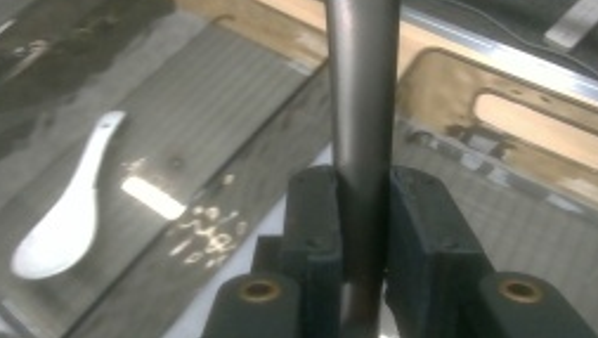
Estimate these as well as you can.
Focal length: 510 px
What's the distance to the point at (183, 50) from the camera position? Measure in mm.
401 mm
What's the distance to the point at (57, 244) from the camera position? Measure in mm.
304 mm
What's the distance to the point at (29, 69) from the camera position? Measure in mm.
341 mm
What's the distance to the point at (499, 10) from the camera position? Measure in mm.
1294 mm
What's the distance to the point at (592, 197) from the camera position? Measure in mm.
296 mm
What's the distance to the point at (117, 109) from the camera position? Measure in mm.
375 mm
